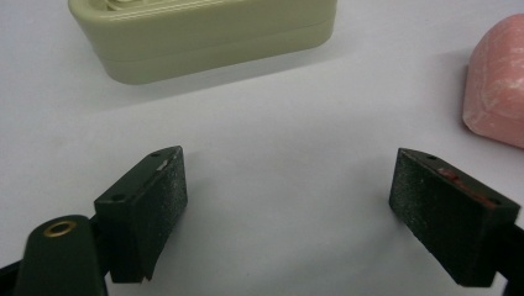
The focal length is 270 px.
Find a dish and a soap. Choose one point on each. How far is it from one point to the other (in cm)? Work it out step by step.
Dish: at (204, 37), depth ≈ 11.8 cm
Soap: at (497, 93), depth ≈ 9.7 cm
Difference across the image ≈ 11.5 cm
Depth difference = 11.8 - 9.7 = 2.1 cm
Total distance = √(difference across the image² + depth difference²) = √(11.5² + 2.1²) = 11.7 cm
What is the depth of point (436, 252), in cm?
7.1
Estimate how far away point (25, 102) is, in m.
0.12
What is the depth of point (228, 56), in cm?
12.9
